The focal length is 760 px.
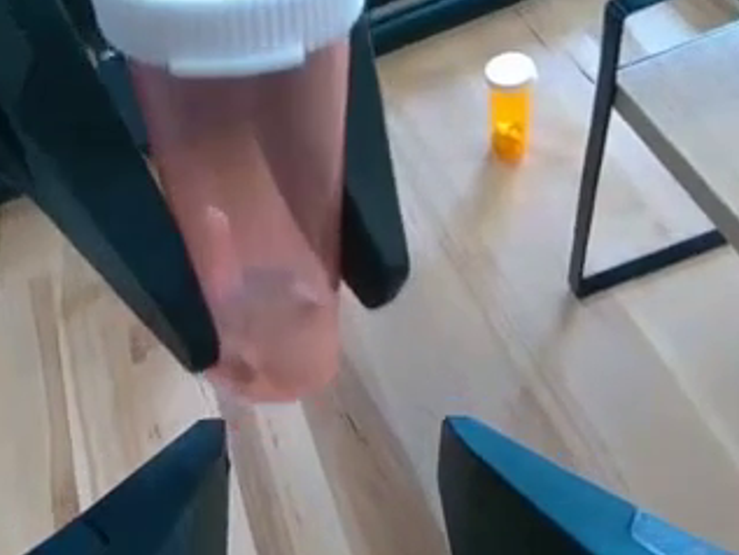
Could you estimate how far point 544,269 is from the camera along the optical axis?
43.7 centimetres

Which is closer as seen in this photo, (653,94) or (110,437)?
(653,94)

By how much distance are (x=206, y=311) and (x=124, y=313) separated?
367 mm

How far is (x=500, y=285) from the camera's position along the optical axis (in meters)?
0.435

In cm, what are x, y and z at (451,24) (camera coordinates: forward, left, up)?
(57.0, -5.7, 18.3)

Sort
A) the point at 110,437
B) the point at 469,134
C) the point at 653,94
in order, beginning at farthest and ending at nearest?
the point at 469,134 > the point at 110,437 > the point at 653,94

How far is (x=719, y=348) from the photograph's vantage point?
1.297ft

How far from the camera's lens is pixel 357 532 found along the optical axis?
361mm

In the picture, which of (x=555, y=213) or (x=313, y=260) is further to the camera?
(x=555, y=213)

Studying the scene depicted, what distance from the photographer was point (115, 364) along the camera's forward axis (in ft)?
1.433

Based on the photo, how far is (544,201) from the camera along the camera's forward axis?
0.464 meters

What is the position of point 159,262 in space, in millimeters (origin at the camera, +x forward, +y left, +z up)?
(111, 32, 2)

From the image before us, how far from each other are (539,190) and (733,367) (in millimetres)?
147

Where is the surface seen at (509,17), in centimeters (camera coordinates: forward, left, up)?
(56.7, -9.7, 18.5)

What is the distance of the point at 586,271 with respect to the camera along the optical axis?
43.1 cm

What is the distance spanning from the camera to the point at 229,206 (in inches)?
4.19

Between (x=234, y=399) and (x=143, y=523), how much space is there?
350 mm

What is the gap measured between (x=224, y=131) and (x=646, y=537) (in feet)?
0.220

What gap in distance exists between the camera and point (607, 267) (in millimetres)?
432

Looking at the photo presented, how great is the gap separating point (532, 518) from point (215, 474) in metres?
0.035

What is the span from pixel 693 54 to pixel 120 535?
0.299 meters

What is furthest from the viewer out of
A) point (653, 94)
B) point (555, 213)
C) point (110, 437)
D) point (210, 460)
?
point (555, 213)
